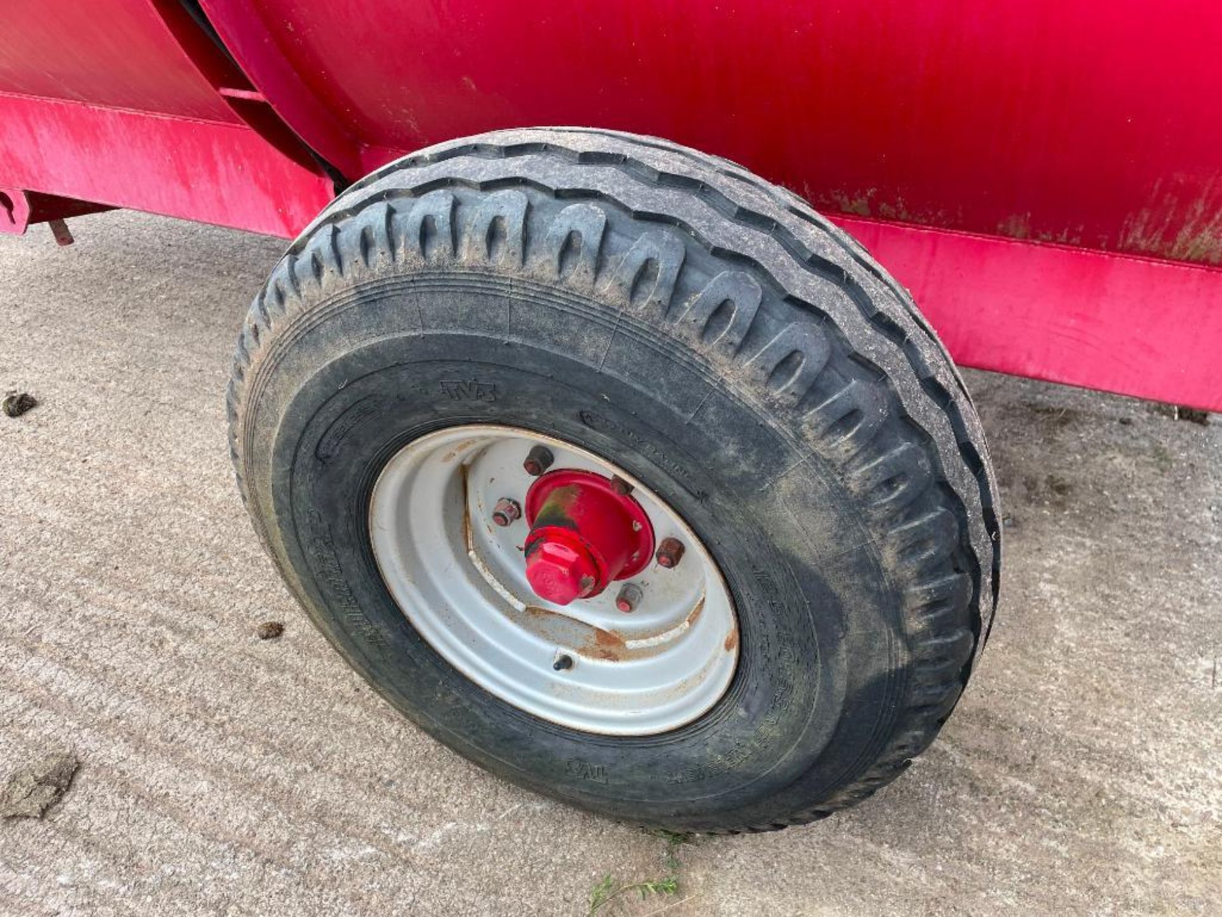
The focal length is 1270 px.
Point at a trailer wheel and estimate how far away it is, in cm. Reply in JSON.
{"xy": [620, 477], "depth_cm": 127.9}
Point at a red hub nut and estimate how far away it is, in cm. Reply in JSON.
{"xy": [583, 535], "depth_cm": 134.1}
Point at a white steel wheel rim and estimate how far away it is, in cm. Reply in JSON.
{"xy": [527, 626], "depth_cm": 150.3}
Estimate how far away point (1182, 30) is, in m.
1.10
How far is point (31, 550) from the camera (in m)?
1.92
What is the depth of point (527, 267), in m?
1.12
